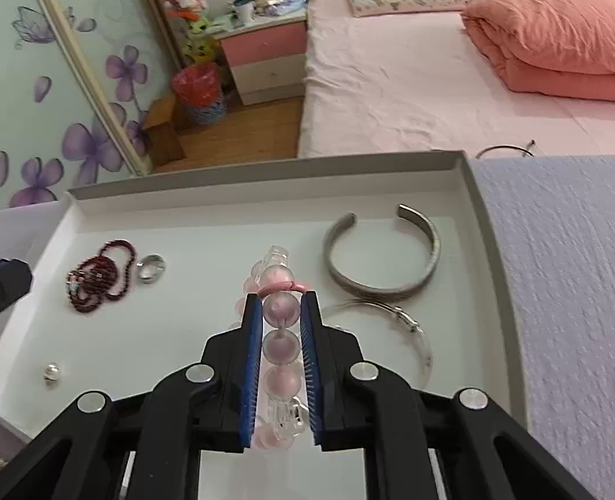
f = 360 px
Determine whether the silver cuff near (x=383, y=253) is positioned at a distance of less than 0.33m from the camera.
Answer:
Yes
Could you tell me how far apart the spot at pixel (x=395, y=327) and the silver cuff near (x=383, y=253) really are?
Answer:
0.048m
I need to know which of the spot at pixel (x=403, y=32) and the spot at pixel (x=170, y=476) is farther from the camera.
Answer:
The spot at pixel (x=403, y=32)
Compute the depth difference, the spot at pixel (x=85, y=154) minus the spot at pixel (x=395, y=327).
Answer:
1.046m
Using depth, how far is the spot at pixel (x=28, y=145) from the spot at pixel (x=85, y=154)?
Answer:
0.312m
